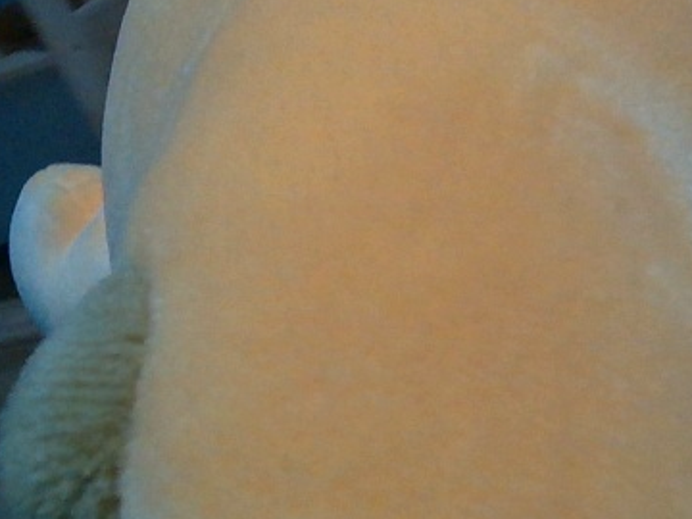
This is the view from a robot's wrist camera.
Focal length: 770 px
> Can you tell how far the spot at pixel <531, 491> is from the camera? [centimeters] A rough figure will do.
Somewhere near 6 centimeters.
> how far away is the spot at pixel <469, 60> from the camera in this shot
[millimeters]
Its depth is about 65 millimeters.
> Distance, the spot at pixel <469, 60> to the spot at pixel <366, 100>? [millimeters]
Looks like 9 millimeters.
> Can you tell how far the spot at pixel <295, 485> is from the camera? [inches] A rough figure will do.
Around 2 inches.
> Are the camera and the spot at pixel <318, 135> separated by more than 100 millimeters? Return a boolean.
false
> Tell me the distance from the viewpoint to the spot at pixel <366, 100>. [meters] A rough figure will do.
The camera is 0.07 meters from the spot at pixel <366, 100>.
